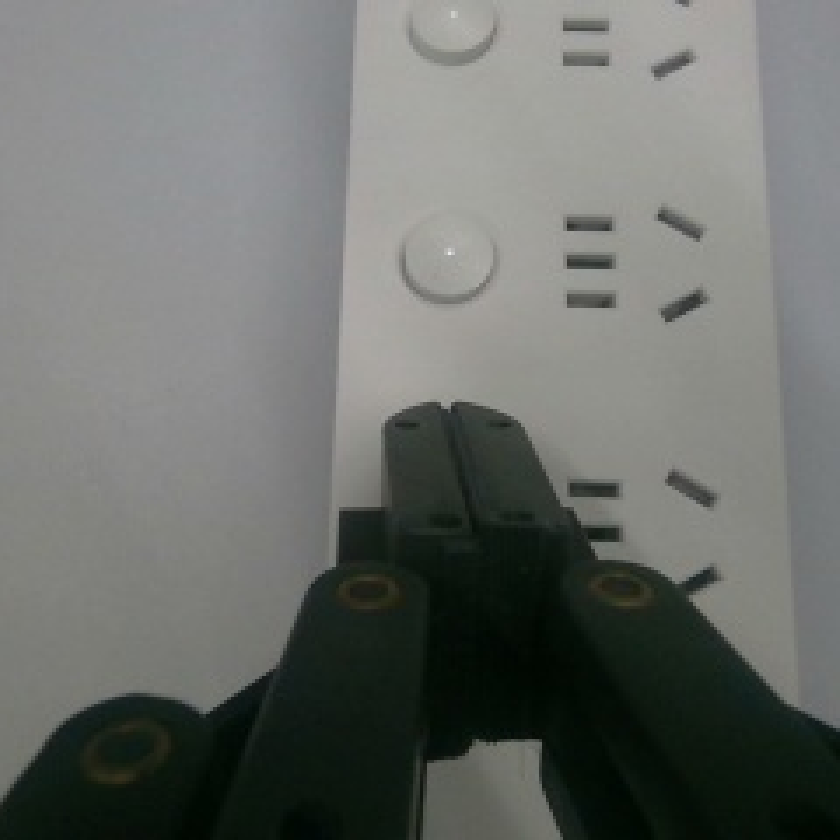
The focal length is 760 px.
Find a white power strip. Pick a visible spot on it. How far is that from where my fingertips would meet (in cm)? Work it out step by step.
Where the fingertips would meet: pixel (422, 478), depth ≈ 11.2 cm
White power strip: pixel (558, 253), depth ≈ 11.8 cm
Ahead = object depth - fingertip depth = 11.8 - 11.2 = 0.6 cm
Right of the fingertips ≈ 2.2 cm
Down from the fingertips ≈ -3.4 cm
Straight-line distance = √(ahead² + right² + down²) = √(0.6² + 2.2² + (-3.4)²) = 4.1 cm
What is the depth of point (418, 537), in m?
0.073
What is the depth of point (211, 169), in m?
0.158
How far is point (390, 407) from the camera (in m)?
0.115
